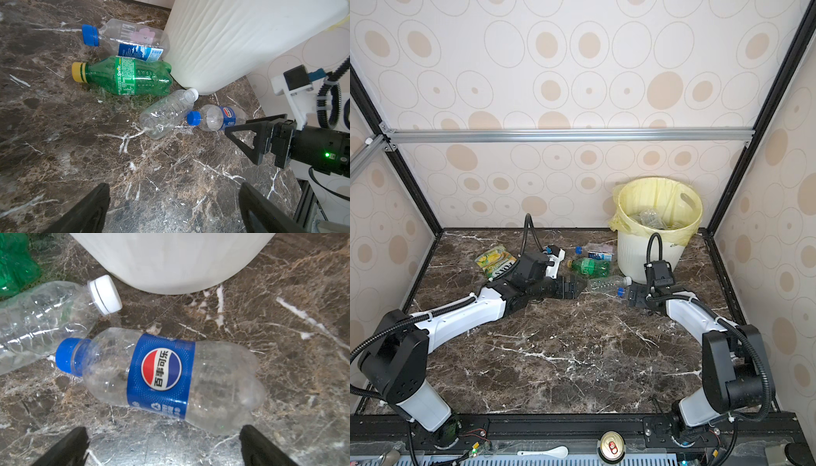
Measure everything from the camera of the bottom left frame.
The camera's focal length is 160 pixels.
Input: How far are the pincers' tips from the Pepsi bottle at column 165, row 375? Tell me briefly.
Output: It's 3.2 cm.
